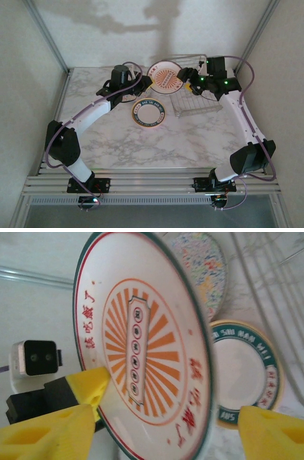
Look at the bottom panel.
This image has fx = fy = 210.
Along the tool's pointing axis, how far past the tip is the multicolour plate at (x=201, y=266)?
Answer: Still 40.8 centimeters.
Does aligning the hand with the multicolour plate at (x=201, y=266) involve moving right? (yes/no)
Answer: Yes.
